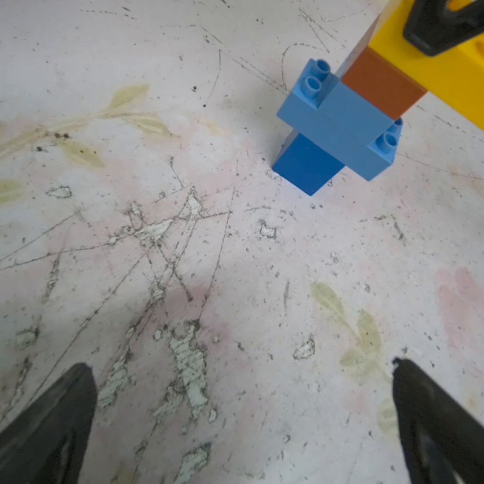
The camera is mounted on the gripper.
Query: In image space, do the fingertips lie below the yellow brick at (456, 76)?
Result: Yes.
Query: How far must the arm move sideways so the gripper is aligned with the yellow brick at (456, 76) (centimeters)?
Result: Right 8.3 centimeters.
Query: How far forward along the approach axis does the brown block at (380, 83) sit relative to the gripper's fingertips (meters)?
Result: About 0.086 meters.
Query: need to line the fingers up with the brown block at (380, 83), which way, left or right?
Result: Right.
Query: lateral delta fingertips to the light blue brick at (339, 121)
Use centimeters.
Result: Right 4.7 centimeters.
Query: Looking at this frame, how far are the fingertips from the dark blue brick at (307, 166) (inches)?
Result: About 5.1 inches.
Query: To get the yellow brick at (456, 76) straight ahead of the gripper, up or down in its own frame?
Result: Up.
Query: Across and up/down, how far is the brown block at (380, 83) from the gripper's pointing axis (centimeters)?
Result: Right 5.9 centimeters, up 6.3 centimeters.
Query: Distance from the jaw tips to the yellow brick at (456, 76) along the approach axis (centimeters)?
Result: About 7.2 centimeters.
